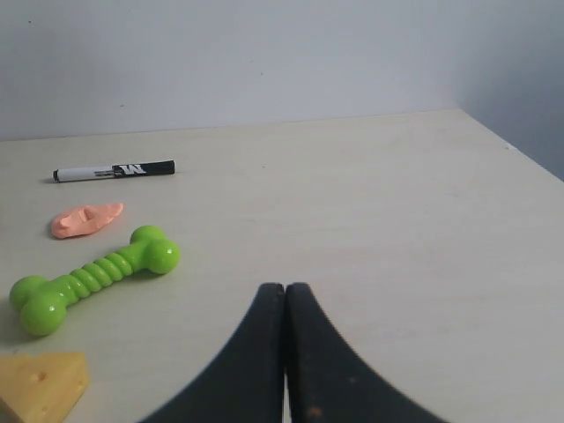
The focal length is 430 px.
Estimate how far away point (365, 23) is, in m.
0.644
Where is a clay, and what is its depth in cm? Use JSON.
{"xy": [86, 219], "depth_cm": 46.5}
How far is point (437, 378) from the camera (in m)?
0.306
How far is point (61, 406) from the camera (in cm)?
27.2
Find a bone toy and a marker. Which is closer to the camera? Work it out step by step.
Bone toy: at (98, 278), depth ≈ 37.1 cm
Marker: at (115, 170), depth ≈ 55.1 cm
Depths: 37.1 < 55.1
Answer: bone toy
